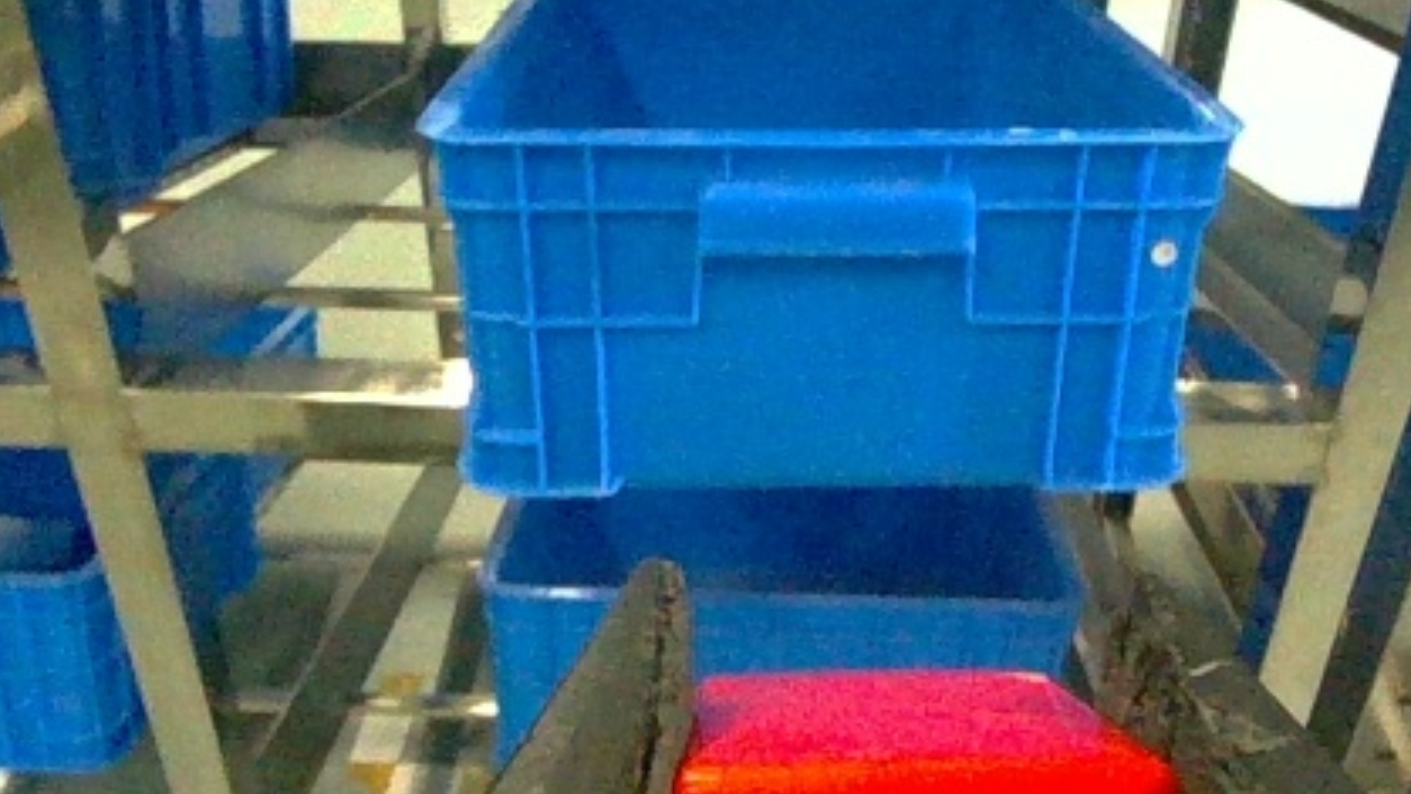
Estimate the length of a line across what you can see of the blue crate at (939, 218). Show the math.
Real size ≈ 29.7 cm
Edges: (458, 226), (1208, 214)
Size in the image = √((1208 − 458)² + (226 − 214)²) = 750 px
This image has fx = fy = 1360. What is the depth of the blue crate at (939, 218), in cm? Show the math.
Depth = focal length × real size / size in the image = 1360 × 29.7 / 750 = 53.9 cm
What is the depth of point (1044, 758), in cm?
8.1
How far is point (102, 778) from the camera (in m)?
1.116
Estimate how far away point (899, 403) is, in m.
0.567
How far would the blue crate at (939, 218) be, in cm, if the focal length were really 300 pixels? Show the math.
Depth = focal length × real size / size in the image = 300 × 29.7 / 750 = 11.9 cm
